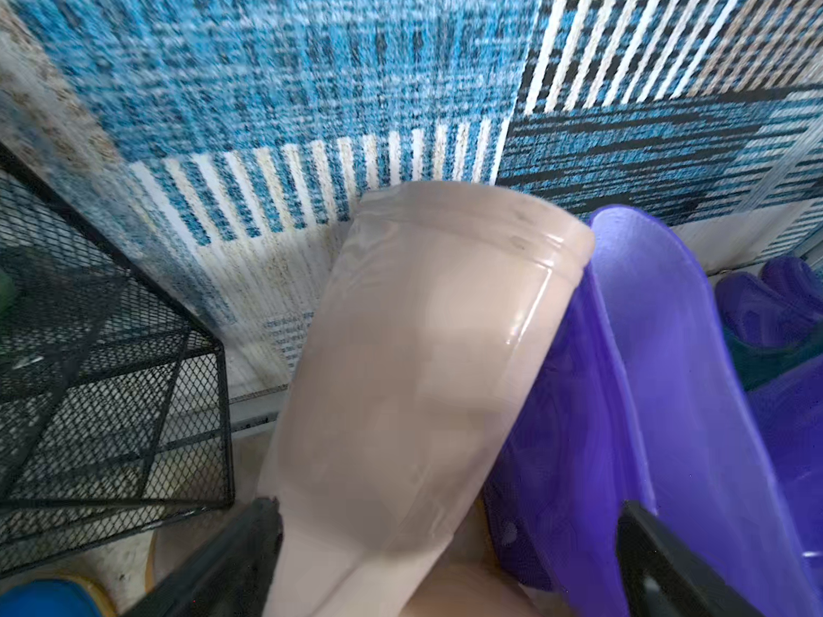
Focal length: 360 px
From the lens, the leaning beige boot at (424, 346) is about 4.8 inches away.
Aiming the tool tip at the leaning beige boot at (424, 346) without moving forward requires 0.3 inches to the left and 1.0 inches up.
